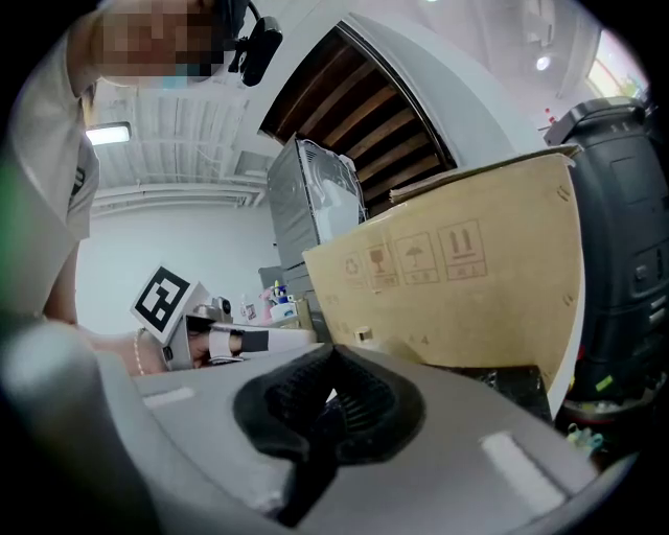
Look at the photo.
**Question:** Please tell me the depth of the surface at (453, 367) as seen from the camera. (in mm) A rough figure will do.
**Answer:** 197 millimeters

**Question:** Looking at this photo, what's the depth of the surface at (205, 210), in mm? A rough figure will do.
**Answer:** 1954 millimeters

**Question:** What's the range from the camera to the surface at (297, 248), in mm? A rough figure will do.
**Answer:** 957 millimeters

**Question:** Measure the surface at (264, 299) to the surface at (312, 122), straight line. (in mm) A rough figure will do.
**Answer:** 1755 millimeters

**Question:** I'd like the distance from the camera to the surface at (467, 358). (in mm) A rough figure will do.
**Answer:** 179 millimeters

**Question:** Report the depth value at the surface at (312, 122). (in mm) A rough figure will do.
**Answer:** 1289 millimeters

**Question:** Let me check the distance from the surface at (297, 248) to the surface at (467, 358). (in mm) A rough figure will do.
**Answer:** 928 millimeters

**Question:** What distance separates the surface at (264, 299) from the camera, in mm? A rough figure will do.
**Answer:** 609 millimeters

